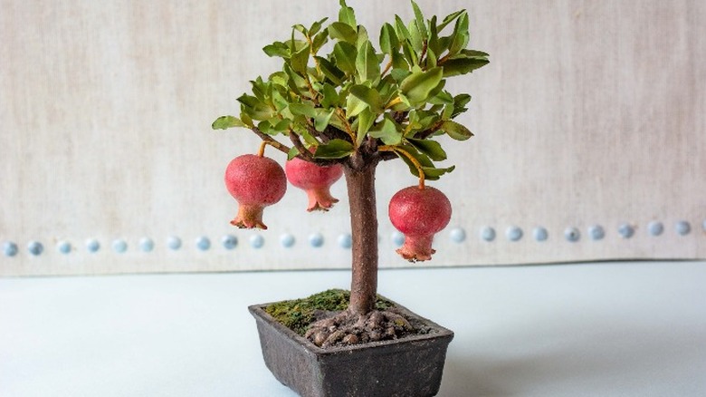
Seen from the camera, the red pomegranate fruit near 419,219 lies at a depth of 0.784 m.
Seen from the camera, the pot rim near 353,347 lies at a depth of 0.778 m.
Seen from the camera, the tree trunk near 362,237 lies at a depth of 0.827 m.
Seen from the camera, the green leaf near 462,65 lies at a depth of 0.805 m.
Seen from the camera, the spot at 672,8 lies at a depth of 1.163 m.
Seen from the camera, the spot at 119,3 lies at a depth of 1.156 m.
